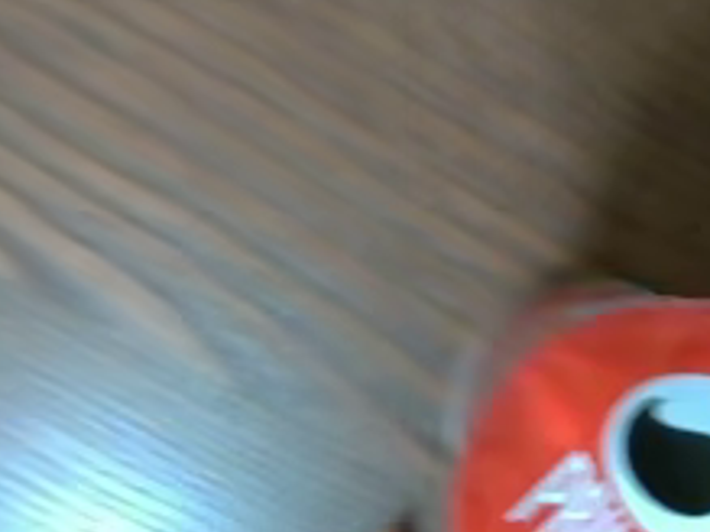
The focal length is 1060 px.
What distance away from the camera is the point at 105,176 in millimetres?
270

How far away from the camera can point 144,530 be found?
270 millimetres

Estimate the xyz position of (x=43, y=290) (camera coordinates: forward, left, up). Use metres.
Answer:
(0.272, 0.079, -0.007)

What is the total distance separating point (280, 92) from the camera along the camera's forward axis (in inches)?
10.48

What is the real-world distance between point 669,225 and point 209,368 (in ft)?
0.393

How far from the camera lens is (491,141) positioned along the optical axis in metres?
0.261

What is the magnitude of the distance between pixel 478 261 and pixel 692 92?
0.065 meters

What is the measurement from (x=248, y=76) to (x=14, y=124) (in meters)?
0.060

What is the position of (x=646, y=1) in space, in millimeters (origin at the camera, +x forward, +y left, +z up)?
(258, -70, 63)

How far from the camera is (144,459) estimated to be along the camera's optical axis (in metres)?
0.270

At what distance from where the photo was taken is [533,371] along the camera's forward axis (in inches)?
6.40

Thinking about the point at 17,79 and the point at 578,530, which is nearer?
the point at 578,530

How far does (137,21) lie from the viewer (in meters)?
0.269

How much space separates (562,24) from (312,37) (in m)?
0.061

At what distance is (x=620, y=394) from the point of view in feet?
0.532

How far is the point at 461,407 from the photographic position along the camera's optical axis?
0.828 ft

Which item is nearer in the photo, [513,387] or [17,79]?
[513,387]

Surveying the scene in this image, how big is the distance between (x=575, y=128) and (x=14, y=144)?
14.0 cm

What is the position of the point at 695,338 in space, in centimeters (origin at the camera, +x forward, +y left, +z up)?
(15.9, -5.2, -1.1)

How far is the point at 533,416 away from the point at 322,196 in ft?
0.379
